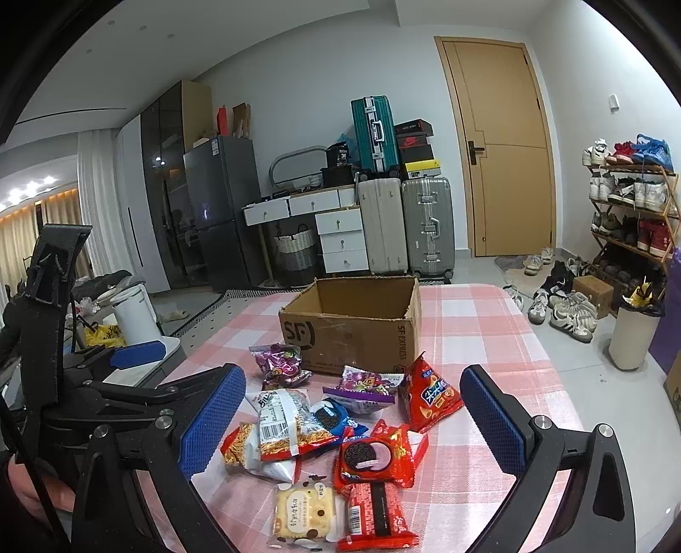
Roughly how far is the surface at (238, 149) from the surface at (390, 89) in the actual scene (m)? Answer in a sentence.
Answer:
A string stretched from the surface at (238, 149) to the surface at (390, 89) would measure 1.80 m.
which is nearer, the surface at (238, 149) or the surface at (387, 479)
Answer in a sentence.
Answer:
Between the surface at (238, 149) and the surface at (387, 479), the one closer to the camera is the surface at (387, 479).
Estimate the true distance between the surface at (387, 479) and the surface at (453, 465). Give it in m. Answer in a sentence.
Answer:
The estimated distance from the surface at (453, 465) to the surface at (387, 479) is 0.09 m.
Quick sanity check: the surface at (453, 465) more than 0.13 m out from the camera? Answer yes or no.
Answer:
Yes.
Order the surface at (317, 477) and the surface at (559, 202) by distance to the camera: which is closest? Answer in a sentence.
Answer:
Depth-wise, of the surface at (317, 477) and the surface at (559, 202), the nearer is the surface at (317, 477).
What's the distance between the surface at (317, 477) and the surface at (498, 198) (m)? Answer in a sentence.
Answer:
Taking depth into account, the surface at (317, 477) and the surface at (498, 198) are 3.01 m apart.
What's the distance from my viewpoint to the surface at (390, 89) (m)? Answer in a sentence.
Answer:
The surface at (390, 89) has a depth from the camera of 2.18 m.
